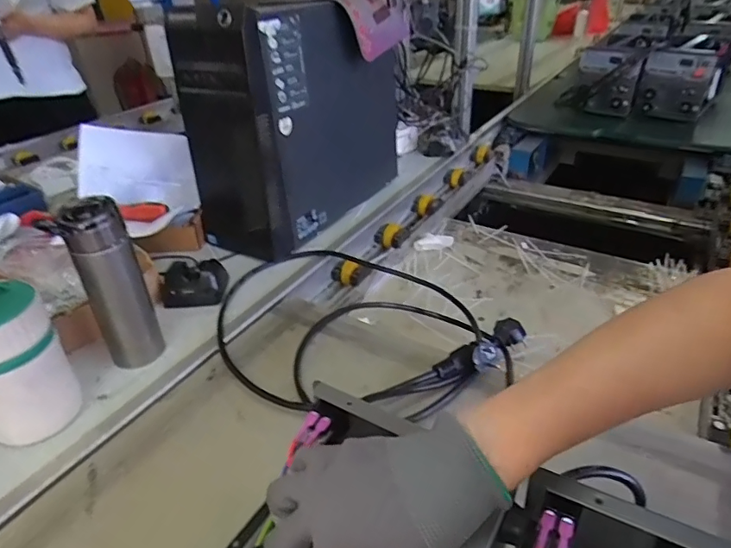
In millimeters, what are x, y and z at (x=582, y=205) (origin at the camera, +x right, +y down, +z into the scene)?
(547, -172, 1260)

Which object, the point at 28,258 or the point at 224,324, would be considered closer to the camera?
the point at 224,324

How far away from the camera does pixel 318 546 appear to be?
0.864ft

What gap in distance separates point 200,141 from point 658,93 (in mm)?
1254

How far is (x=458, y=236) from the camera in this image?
3.409 ft

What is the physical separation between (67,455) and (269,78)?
1.754 feet

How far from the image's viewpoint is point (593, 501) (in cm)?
29.1

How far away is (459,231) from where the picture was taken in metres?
1.062

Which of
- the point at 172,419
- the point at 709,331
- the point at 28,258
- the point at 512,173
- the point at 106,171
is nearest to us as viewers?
the point at 709,331

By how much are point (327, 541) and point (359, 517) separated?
0.080 feet

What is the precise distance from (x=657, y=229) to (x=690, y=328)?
3.247ft

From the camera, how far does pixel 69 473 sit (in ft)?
1.649

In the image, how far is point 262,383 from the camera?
0.587 m

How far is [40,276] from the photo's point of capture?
723mm

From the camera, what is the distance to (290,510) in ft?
0.917

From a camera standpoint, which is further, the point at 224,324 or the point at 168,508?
the point at 224,324

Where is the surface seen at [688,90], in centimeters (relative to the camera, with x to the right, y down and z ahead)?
(87.4, -49.8, 135.8)

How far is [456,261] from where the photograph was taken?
0.971m

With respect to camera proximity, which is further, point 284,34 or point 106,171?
point 106,171

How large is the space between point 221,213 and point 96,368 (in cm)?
33.4

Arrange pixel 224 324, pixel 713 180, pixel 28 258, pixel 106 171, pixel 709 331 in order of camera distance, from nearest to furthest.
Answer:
pixel 709 331 → pixel 224 324 → pixel 28 258 → pixel 106 171 → pixel 713 180

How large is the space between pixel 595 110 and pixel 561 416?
56.19 inches

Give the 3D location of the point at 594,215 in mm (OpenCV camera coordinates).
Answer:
(564, -145, 1235)
